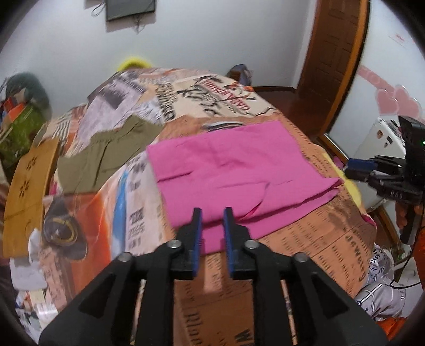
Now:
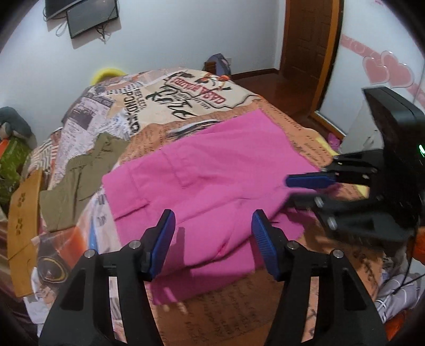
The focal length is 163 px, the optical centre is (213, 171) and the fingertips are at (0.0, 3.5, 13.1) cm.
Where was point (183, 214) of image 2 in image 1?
[220, 184]
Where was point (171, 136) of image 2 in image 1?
[204, 128]
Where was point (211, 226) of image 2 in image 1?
[244, 194]
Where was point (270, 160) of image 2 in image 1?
[285, 161]
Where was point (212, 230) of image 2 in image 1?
[244, 198]
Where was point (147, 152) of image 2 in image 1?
[182, 137]
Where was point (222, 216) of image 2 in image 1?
[252, 189]
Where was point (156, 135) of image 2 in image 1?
[190, 125]
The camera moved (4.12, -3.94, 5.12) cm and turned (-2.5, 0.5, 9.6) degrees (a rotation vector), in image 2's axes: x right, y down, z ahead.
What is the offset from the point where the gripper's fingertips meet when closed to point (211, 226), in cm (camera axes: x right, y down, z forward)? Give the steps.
Same point in image 1: (244, 194)
Lens distortion: small
Corrected for the turn = (244, 194) rotated by (2.5, -0.5, -9.6) degrees = (245, 181)
Disparity in y = 181 - 226 = -45 px
Pixels from centre = 181 - 171 = 10 px
Depth = (focal length × move down - pixels from centre × move ahead) / disparity = (163 × (-3.94) - 10 × 5.12) / (-45) = (-642.22 - 51.2) / (-45) = -693.42 / (-45) = 15.4 cm
Right of the camera ≈ -0.2 cm
Down from the camera ≈ 5.4 cm
Offset = (right, down, depth) - fingertips = (-0.2, 5.4, 15.4) - (0.0, 3.5, 13.1) = (-0.2, 1.9, 2.3) cm
Between the fingers? no
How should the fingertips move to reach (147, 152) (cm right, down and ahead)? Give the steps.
Same point in image 1: (182, 137)
Lens distortion: too large to triangulate
Depth by eye ≈ 27.6 cm
Right of the camera ≈ -12.0 cm
Down from the camera ≈ -3.3 cm
Offset = (right, down, depth) - fingertips = (-12.0, -3.3, 27.6) - (0.0, 3.5, 13.1) = (-12.0, -6.8, 14.5) cm
Between the fingers? no
